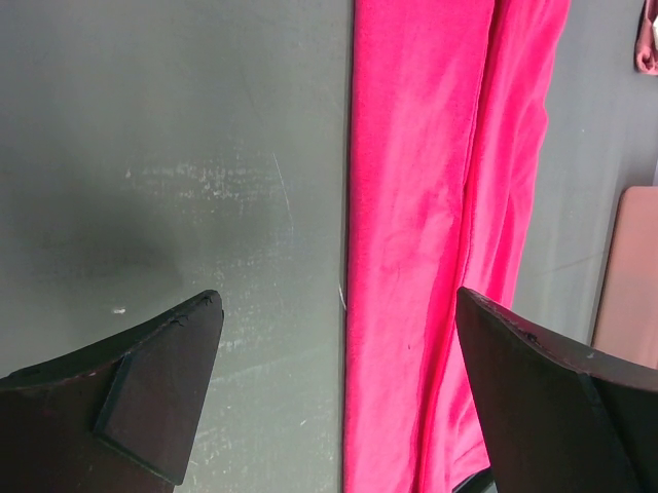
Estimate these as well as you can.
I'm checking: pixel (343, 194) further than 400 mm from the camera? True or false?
False
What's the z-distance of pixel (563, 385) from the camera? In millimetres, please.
76 mm
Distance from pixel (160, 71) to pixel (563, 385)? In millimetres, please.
151 mm
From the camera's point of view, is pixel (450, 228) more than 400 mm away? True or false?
False
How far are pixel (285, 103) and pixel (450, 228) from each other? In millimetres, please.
141 mm
